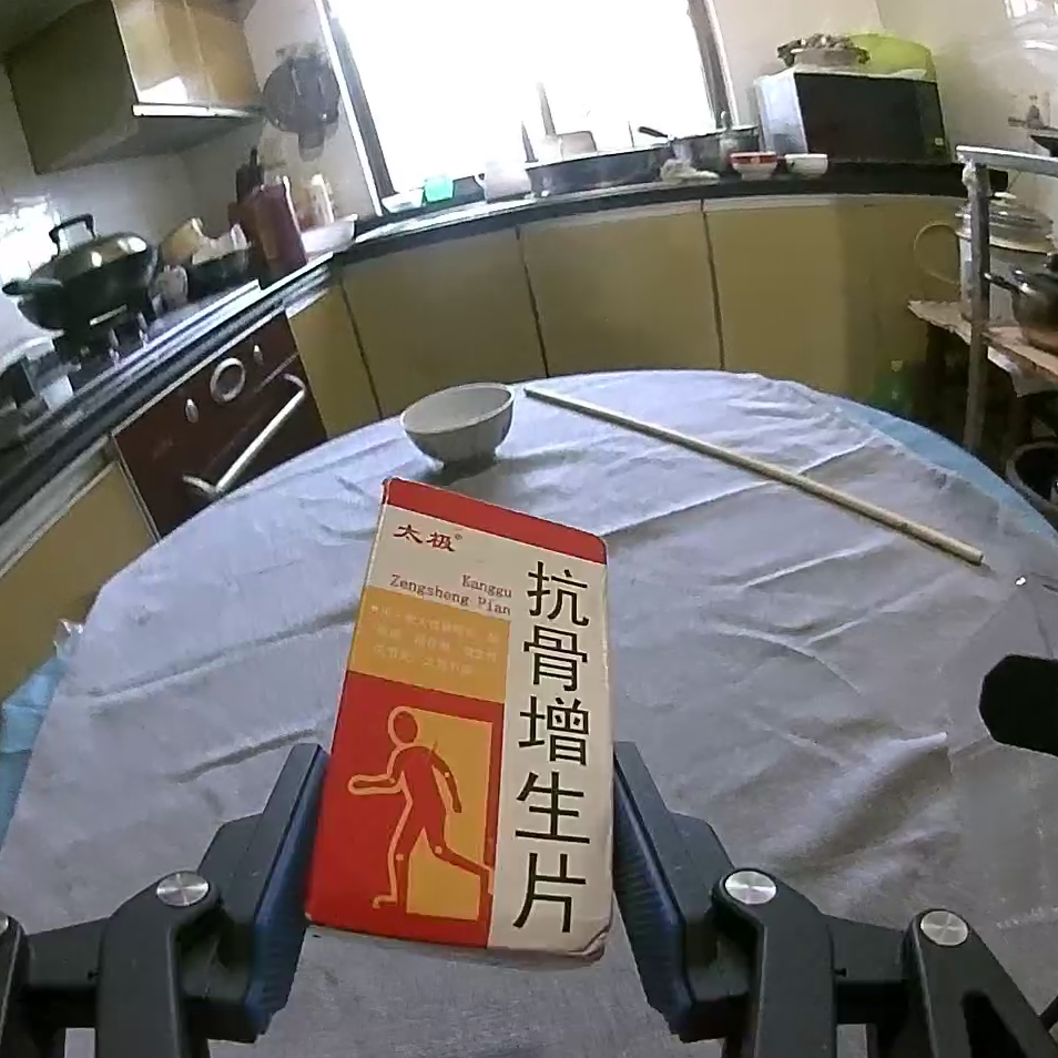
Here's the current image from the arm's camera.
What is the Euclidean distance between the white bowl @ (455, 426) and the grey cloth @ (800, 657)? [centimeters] My estimate is 38.0 centimeters.
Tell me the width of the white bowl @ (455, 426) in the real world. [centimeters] Something like 10.7 centimeters.
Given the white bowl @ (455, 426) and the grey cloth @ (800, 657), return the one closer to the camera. Looks like the grey cloth.
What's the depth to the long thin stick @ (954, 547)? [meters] 0.389 meters or so.
